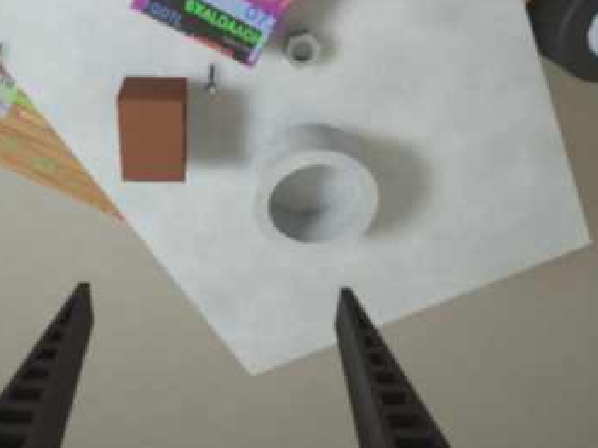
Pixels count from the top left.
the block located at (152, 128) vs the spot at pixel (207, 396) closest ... The block located at (152, 128)
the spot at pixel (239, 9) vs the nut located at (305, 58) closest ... The spot at pixel (239, 9)
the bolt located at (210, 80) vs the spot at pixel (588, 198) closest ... The bolt located at (210, 80)
